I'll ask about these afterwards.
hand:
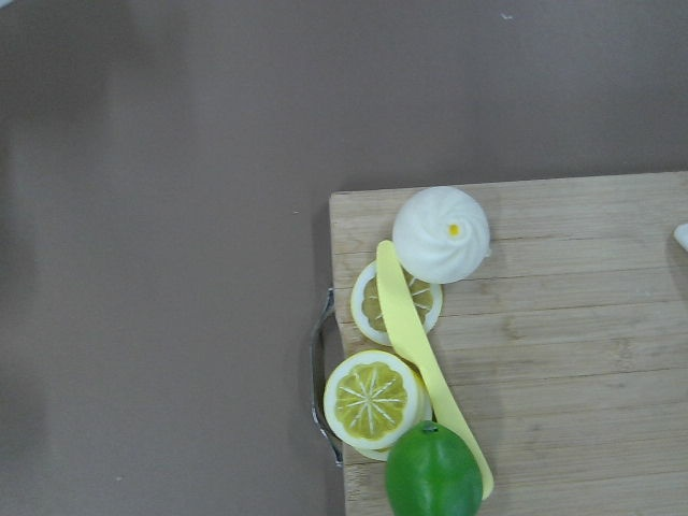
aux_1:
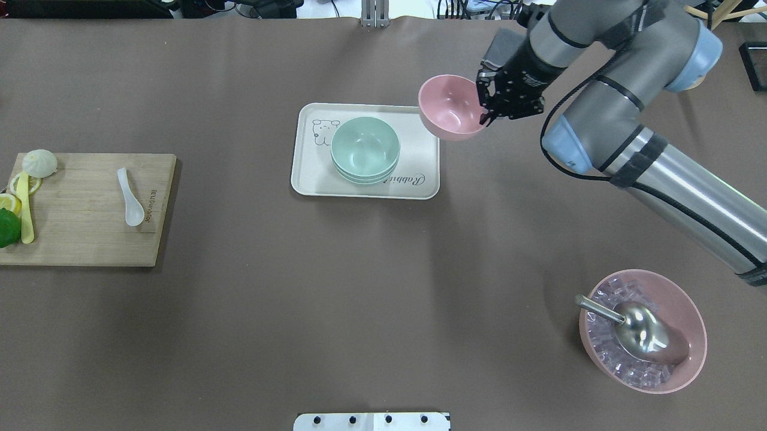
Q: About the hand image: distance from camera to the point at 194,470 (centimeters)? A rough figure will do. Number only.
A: 33
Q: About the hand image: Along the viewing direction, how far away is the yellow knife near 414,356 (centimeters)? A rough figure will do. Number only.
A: 31
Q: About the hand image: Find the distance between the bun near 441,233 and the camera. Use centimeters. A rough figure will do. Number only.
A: 29
